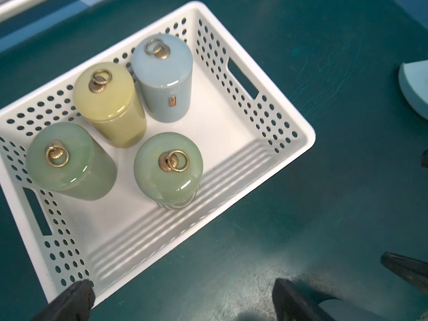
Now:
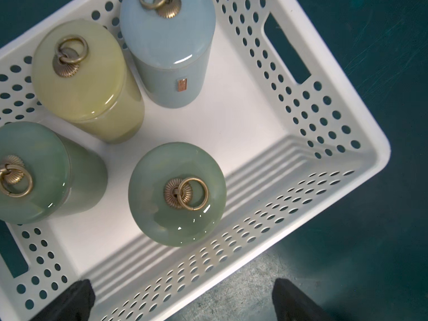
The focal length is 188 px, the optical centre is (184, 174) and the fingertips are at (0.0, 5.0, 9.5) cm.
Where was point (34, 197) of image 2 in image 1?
[67, 169]
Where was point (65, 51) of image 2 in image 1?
[97, 78]
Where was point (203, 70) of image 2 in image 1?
[188, 93]
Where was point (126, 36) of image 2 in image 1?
[136, 70]
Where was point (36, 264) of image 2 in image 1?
[57, 233]
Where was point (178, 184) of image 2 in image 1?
[168, 154]
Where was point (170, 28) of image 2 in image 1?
[164, 65]
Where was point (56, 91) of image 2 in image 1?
[89, 101]
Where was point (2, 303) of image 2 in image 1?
[34, 249]
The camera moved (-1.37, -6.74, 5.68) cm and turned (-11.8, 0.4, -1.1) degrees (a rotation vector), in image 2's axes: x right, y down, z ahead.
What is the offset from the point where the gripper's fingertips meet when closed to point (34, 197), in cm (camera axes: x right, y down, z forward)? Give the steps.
Same point in image 1: (67, 169)
Lens distortion: small
With the camera's turn undone = (67, 169) rotated by (11.8, -0.4, 1.1) degrees = (62, 127)
Parallax in y = 127 - 197 = -70 px
Pixels from centre = 127 - 174 = -47 px
Depth = (focal length * move down - pixels from centre * move ahead) / parallax = (188 * (-6.74) - (-47) * 5.68) / (-70) = (-1267.12 - (-266.96)) / (-70) = -1000.16 / (-70) = 14.3 cm
Right of the camera = (x - centre x) * depth / focal length = (34 - 184) * 14.3 / 188 = -11.4 cm
Down from the camera = (y - centre y) * depth / focal length = (197 - 174) * 14.3 / 188 = 1.7 cm
From the fingertips = (right, down, depth) - fingertips = (-11.4, 1.7, 14.3) - (0.0, 5.0, 9.5) = (-11.4, -3.3, 4.8) cm
Would the fingertips close on that exact spot? no
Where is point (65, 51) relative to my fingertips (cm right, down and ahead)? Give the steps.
Same point in image 1: (97, 78)
Lens distortion: small, but non-square pixels can throw off triangulation
Depth by eye ≈ 14.0 cm
Right of the camera ≈ -8.8 cm
Down from the camera ≈ -8.5 cm
From the fingertips = (right, down, depth) - fingertips = (-8.8, -8.5, 14.0) - (0.0, 5.0, 9.5) = (-8.8, -13.5, 4.5) cm
Would the fingertips close on that exact spot? no
